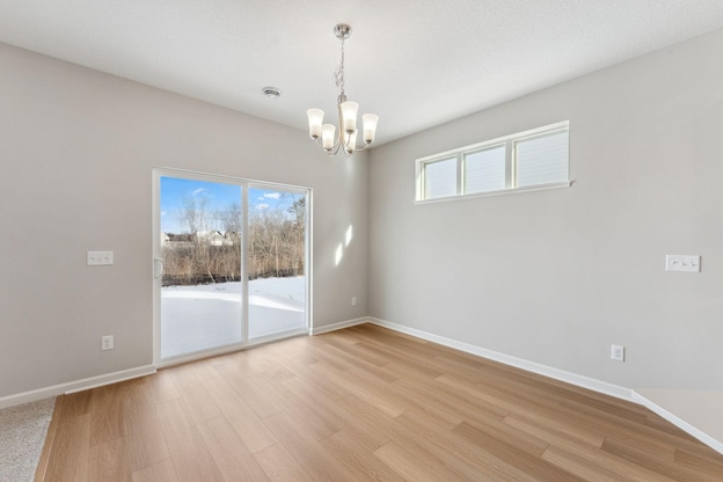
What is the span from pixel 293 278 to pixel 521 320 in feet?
9.53

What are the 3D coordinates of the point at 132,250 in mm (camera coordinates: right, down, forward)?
(-2251, 98, 2854)

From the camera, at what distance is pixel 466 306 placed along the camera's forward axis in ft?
11.7

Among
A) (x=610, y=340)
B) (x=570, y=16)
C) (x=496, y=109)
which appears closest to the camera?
(x=570, y=16)

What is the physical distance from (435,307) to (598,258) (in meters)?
1.89

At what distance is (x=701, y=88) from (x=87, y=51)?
4.85 m

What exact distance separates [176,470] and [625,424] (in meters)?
3.04

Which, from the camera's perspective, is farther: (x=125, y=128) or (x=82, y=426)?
(x=125, y=128)

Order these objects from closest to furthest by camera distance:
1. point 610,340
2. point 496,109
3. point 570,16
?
point 570,16 < point 610,340 < point 496,109

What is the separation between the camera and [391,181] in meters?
4.52

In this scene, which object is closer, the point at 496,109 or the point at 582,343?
the point at 582,343

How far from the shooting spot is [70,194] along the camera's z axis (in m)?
2.56

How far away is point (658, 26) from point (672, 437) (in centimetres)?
290

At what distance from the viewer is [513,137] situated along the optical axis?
3.20m

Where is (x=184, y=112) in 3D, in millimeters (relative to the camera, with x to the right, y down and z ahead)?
(-1914, -1384, 3149)

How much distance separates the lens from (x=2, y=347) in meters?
2.31

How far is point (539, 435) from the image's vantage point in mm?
1990

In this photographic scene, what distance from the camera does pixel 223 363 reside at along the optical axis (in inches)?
125

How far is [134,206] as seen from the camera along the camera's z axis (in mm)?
2869

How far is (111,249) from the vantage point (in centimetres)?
275

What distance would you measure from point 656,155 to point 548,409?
2.23m

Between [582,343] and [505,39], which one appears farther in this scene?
[582,343]

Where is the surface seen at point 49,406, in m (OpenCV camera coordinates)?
(-2.50, 1.33, 2.32)
